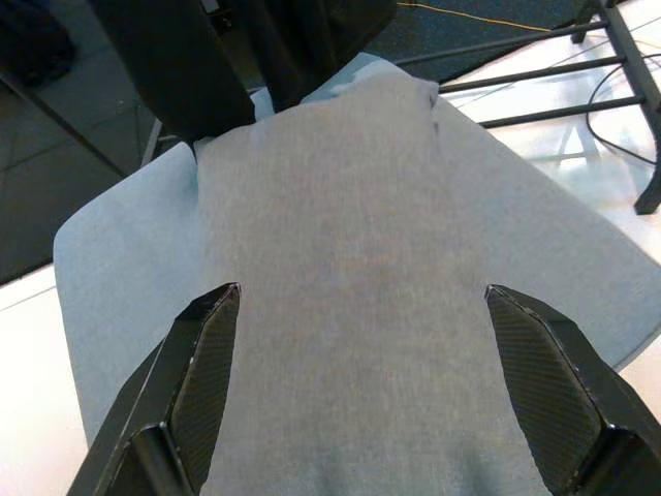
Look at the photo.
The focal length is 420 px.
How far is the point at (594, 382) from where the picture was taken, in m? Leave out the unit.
0.073
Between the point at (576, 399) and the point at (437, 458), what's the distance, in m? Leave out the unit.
0.155
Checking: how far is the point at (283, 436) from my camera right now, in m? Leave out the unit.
0.234
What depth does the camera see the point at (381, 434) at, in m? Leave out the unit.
0.220
